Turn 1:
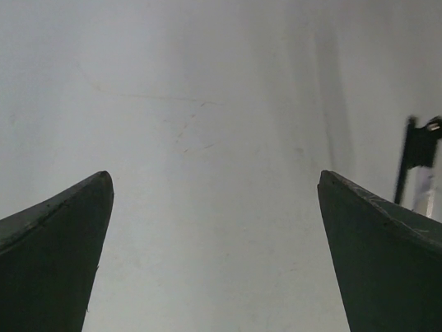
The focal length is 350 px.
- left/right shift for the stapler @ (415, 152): 195 millimeters right.
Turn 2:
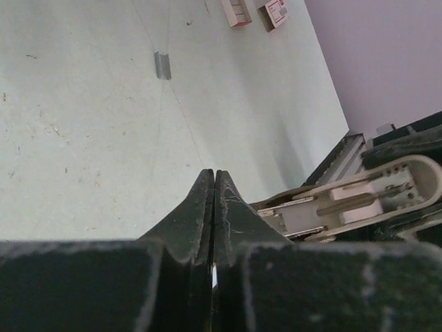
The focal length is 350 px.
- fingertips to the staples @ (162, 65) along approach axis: 192 millimeters.
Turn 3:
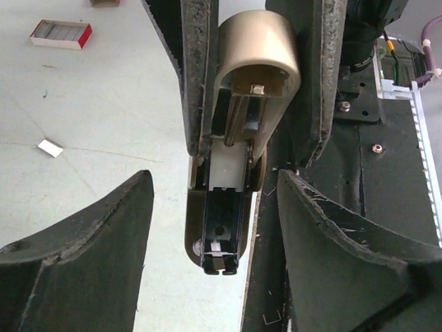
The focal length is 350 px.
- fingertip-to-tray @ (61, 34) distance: 392 millimeters.
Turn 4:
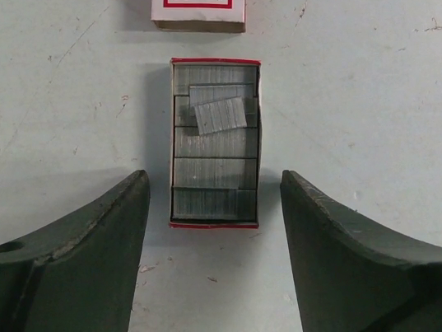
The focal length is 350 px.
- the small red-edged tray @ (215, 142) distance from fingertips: 17 millimeters.
